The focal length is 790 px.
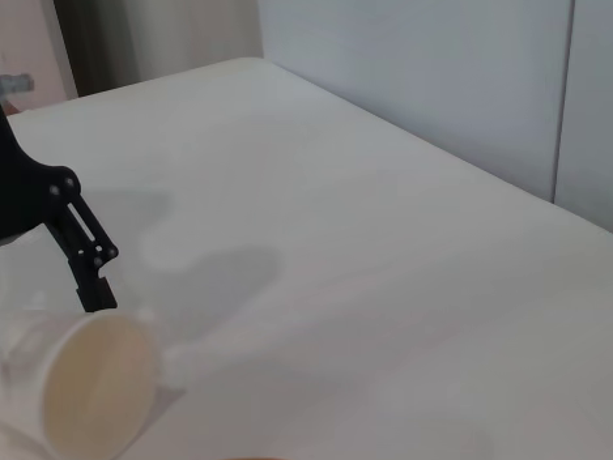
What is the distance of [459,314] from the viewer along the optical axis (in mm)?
481

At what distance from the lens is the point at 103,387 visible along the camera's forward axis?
0.384 m

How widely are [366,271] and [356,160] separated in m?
0.168

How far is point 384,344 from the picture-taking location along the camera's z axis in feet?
1.512

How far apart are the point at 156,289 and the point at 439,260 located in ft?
0.620

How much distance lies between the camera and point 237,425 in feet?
1.348

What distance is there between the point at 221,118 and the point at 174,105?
0.208ft

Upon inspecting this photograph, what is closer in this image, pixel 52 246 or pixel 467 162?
pixel 52 246

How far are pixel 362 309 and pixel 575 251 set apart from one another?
154 mm

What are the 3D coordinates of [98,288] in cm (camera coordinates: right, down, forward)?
(-10.5, 2.9, 40.0)

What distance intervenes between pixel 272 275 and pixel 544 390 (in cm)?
18.9

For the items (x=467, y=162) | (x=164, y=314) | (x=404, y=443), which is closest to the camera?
(x=404, y=443)

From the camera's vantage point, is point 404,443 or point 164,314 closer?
point 404,443

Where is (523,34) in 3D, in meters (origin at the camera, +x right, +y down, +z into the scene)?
(0.155, -0.140, 0.565)

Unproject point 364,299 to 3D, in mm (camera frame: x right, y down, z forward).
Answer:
(36, 44, 498)

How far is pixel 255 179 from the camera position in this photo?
2.123 feet

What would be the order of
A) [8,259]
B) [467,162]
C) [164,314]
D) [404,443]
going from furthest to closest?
[467,162]
[8,259]
[164,314]
[404,443]

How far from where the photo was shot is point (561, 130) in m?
0.566

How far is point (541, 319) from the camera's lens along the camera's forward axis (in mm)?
472

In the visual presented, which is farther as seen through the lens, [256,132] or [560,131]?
[256,132]

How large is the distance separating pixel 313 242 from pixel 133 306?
5.22 inches

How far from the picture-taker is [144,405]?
0.406m

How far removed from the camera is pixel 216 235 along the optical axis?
57.5cm
